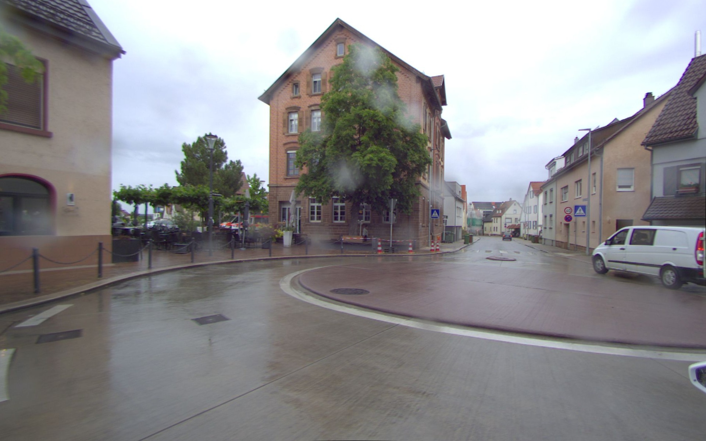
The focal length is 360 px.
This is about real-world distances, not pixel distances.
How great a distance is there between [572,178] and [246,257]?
28489 millimetres

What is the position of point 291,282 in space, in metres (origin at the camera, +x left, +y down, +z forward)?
(1.43, 1.27, 8.07)

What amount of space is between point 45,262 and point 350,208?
645 inches

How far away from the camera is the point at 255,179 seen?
35.5 metres

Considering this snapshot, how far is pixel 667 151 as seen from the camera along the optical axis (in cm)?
1628

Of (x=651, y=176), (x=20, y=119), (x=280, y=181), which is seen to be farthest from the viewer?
(x=280, y=181)

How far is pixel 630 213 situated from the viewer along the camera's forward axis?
75.7 ft

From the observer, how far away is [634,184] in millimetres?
22978

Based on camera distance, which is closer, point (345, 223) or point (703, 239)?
point (703, 239)

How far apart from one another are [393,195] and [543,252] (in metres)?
11.2

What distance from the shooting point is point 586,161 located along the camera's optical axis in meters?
24.1

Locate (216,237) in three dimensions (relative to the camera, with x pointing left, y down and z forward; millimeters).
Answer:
(7164, 738, 18594)

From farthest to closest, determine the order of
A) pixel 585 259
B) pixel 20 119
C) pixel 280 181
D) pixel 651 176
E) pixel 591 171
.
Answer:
pixel 280 181 → pixel 591 171 → pixel 585 259 → pixel 651 176 → pixel 20 119

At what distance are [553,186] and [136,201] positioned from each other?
124ft

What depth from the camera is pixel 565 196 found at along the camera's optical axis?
32.9m

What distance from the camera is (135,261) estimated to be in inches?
450

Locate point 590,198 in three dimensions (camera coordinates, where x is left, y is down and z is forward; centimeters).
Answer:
(-1867, -187, 2876)

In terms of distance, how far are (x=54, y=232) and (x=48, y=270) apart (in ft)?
6.17

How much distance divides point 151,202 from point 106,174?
36.4 ft

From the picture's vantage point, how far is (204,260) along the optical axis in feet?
42.2

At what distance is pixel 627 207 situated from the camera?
2313 centimetres

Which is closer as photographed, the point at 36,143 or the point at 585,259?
the point at 36,143

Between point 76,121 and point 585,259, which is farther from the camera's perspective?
point 585,259
